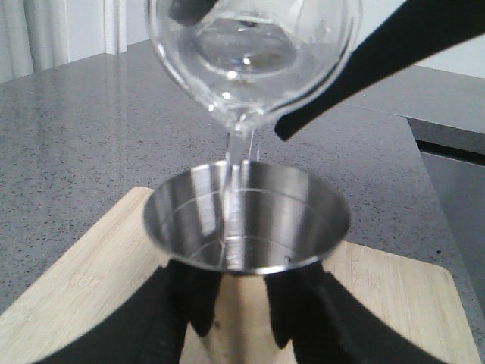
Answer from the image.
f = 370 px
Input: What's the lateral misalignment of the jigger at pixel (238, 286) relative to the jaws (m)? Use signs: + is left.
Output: 0.001
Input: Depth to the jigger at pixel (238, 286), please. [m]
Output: 0.069
